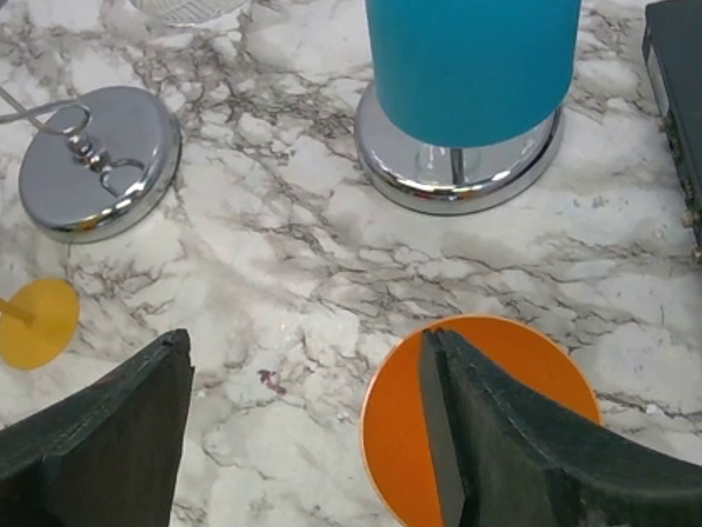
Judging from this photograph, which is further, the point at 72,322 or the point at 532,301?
the point at 72,322

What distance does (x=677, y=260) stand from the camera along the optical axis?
0.397 meters

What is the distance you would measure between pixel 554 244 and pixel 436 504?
23.9 centimetres

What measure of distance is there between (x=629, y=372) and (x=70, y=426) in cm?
35.3

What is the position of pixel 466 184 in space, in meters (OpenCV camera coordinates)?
(0.076, -0.053, 0.436)

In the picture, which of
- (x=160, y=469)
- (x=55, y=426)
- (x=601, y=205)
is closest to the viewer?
(x=55, y=426)

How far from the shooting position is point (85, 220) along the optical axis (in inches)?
20.11

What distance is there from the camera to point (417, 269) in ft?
1.440

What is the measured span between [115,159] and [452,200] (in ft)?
0.906

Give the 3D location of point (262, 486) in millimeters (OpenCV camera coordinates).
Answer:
(-55, 138, 406)

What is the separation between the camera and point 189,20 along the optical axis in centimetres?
25.3

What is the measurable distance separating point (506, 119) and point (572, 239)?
194mm

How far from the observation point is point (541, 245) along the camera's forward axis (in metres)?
0.423

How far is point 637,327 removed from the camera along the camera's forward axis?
1.270 ft

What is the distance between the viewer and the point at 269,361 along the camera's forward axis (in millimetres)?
439

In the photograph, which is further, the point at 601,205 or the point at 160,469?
the point at 601,205

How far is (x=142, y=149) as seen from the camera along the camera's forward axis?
523 mm
